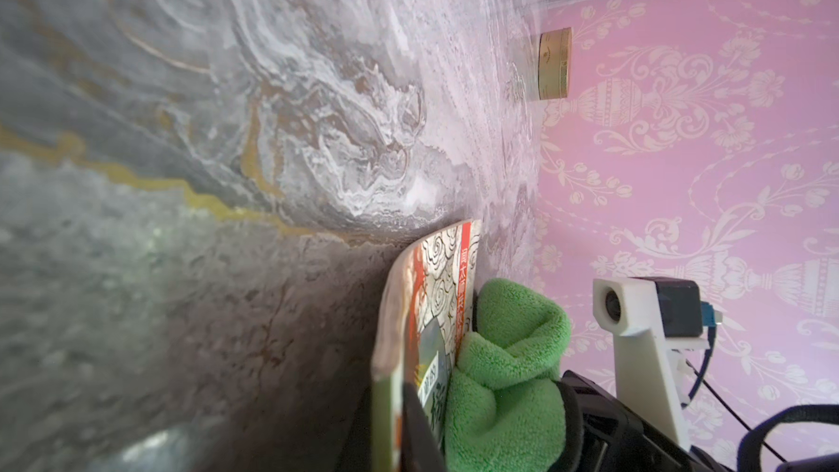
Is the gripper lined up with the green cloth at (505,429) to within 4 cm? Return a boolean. false
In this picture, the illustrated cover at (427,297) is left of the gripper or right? right
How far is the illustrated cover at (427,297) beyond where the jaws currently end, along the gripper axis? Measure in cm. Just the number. 4.8
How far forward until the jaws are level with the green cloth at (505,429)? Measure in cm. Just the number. 3.5
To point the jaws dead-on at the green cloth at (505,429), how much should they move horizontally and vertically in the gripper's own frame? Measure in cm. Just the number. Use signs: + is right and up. 5.8, -7.2
